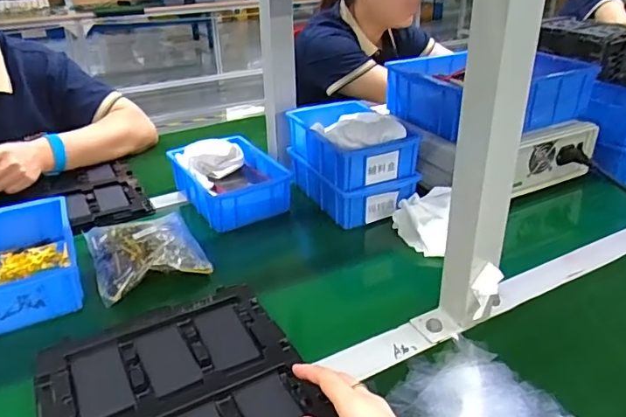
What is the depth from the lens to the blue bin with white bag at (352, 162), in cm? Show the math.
Edges: (290, 142), (420, 142)
Real size parallel to the image plane ~ 20.8 cm
Size in pixels = 420 - 290 = 130 px
Focal length ~ 510 px
Distance = focal length * real size / size in pixels = 510 * 20.8 / 130 = 81.6 cm
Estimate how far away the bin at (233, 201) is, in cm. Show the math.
Edges: (187, 200), (287, 168)
Real size parallel to the image plane ~ 17.0 cm
Size in pixels = sqrt((287 - 187)**2 + (200 - 168)**2) = 105 px
Distance = focal length * real size / size in pixels = 510 * 17.0 / 105 = 82.6 cm
